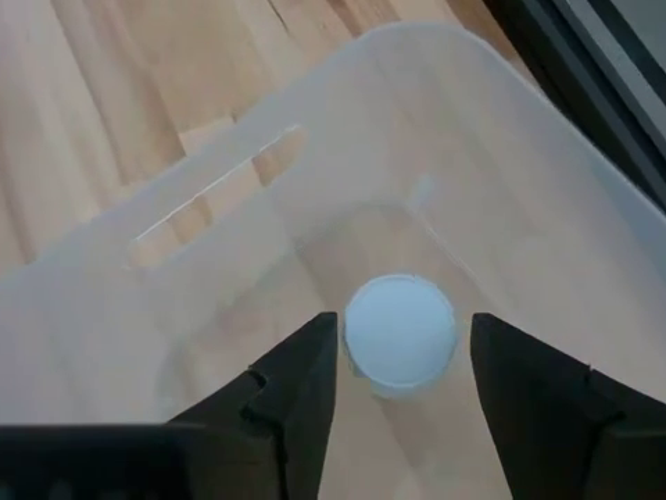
Prompt: Tell me how far it is between the white-capped bottle near (x=400, y=329) and the point at (x=355, y=339). (in millimeters) A rough figure will do. Number only.
Response: 11

Prompt: quick q: the white-capped bottle near (x=400, y=329) farther from cam than the point at (x=339, y=88)? (Y/N)
Response: N

Prompt: Check which of the point at (x=340, y=275) and the point at (x=355, y=339) is farther from the camera.
Response: point at (x=340, y=275)

Prompt: Give me the depth of the point at (x=616, y=210). (in millimeters) A rough figure will do. Number only.
Response: 186

Prompt: Tell me the distance from the viewpoint to the point at (x=659, y=434). (in millimeters) A rough figure will do. Number only.
Response: 47

Prompt: Compute the depth of the point at (x=49, y=146) in camera coordinates. (in millimeters) A rough figure will do. Number only.
Response: 188

